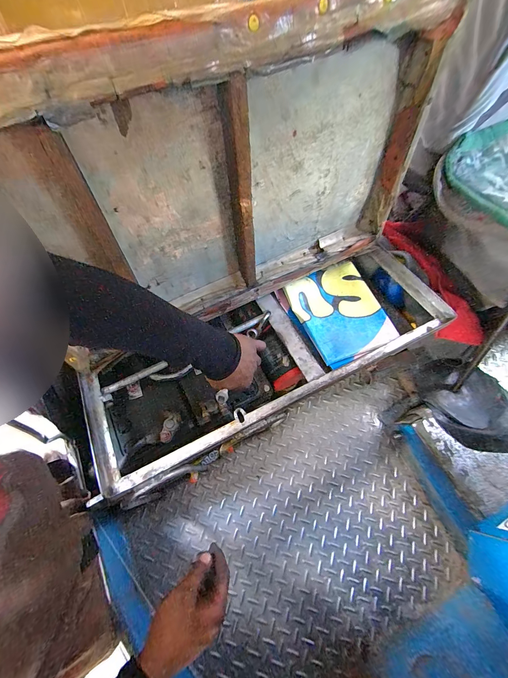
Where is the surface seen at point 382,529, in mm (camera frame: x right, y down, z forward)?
(293, 435, 625)

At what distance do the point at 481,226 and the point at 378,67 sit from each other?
1.282ft

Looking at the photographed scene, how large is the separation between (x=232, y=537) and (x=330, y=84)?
83.8cm

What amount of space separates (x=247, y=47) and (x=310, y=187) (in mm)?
237

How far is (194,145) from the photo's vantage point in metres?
0.356

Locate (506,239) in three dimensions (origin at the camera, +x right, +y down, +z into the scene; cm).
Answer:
(51.1, -20.1, 56.4)

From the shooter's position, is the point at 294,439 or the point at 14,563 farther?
the point at 294,439

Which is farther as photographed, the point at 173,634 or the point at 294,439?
the point at 294,439

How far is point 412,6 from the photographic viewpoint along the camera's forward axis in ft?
1.056

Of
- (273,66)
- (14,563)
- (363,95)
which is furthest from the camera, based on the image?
(363,95)

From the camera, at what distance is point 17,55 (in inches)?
8.53

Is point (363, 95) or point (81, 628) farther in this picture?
point (363, 95)

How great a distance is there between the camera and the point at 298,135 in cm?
40.6

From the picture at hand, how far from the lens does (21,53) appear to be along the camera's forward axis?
0.217 metres

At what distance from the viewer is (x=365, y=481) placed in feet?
2.190

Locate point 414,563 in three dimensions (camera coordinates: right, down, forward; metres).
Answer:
(0.349, 0.489, 0.596)

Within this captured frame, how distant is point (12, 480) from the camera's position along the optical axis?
271 millimetres

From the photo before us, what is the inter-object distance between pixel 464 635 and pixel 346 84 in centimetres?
95.5

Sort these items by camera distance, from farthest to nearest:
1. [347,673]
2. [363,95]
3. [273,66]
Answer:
[347,673] → [363,95] → [273,66]

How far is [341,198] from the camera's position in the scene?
54.2 centimetres

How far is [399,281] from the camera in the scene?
64.3cm

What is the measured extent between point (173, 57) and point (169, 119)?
0.072m

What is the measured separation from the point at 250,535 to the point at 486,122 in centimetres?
113.3
